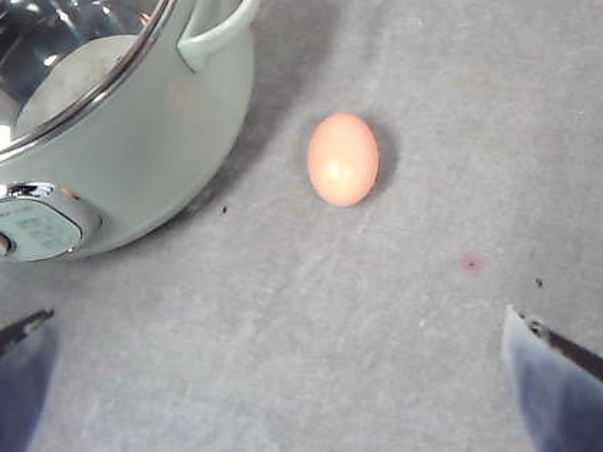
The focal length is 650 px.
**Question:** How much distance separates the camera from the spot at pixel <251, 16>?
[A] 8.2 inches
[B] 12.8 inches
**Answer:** B

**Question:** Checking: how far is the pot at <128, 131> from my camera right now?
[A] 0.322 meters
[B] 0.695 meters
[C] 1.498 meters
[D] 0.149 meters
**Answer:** A

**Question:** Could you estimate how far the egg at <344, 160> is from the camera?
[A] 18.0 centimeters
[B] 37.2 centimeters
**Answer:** B

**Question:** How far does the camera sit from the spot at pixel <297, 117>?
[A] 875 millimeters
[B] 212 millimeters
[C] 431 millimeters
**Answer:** C

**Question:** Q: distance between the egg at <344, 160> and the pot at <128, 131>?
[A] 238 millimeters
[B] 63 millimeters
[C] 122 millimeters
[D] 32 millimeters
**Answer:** C

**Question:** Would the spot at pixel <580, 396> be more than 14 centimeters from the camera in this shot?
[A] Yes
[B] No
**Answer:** B

